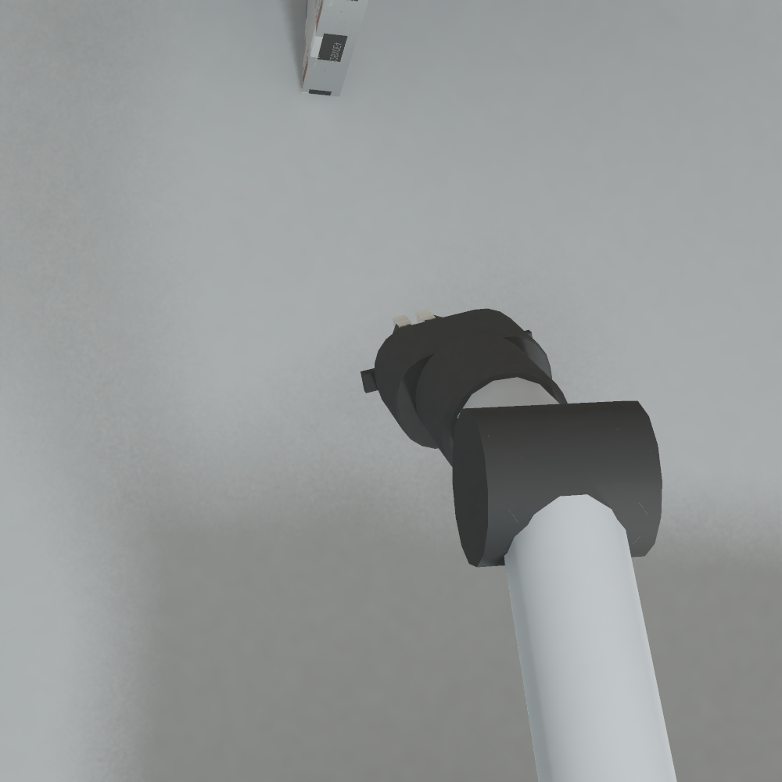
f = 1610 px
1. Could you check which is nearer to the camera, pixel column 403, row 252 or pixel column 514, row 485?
Pixel column 514, row 485 is closest.
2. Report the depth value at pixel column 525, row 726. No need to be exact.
About 204 centimeters.
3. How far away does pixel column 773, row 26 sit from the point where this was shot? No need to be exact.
About 235 centimeters from the camera.
